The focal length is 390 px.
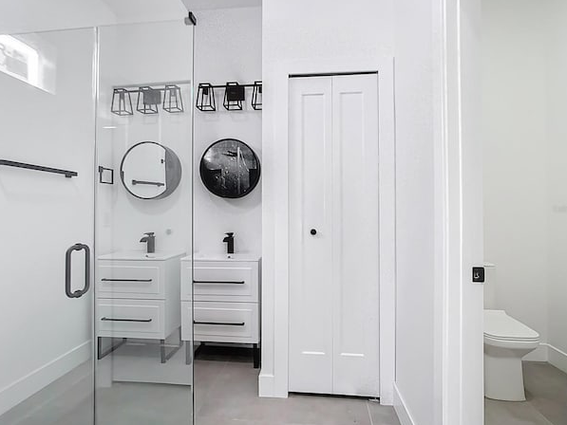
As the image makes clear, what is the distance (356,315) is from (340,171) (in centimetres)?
88

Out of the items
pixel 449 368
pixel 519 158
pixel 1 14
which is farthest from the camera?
pixel 519 158

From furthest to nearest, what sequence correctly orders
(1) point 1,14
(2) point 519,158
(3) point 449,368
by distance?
(2) point 519,158 → (1) point 1,14 → (3) point 449,368

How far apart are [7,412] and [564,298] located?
127 inches

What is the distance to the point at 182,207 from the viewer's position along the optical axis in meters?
1.68

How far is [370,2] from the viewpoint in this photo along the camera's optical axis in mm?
2409

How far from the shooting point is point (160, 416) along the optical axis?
5.53 feet

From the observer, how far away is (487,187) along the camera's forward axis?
2860 mm

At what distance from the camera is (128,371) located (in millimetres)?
1672

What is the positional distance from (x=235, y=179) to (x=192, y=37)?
57.2 inches

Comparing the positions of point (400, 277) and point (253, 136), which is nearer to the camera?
point (400, 277)

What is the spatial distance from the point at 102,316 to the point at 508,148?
9.30 ft

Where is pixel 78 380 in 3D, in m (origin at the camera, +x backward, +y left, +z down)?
(-1.66, 0.87, 0.71)

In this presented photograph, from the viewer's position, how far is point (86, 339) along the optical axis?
1653 mm

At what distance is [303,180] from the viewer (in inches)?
95.4

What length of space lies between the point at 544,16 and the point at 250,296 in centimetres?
291

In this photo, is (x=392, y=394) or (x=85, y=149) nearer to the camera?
(x=85, y=149)

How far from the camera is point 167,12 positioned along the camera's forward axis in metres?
3.08

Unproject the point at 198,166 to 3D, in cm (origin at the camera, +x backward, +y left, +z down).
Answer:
(-324, 71, -38)

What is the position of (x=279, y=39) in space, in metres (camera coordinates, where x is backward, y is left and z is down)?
(-2.45, 0.02, -1.09)

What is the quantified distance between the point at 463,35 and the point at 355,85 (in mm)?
993

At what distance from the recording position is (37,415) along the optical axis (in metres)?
1.67

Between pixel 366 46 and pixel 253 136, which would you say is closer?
pixel 366 46
